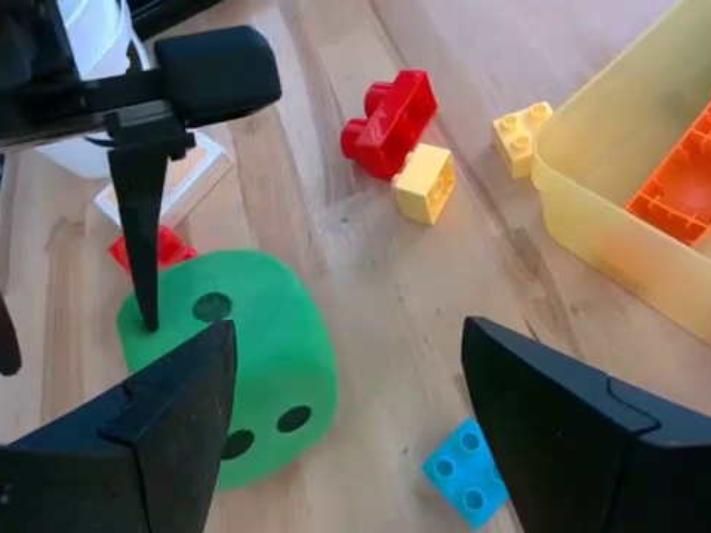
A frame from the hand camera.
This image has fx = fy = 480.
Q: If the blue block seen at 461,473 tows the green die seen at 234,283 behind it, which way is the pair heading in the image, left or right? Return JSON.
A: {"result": "right"}
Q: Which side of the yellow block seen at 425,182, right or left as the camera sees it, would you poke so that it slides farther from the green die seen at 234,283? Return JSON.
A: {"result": "left"}
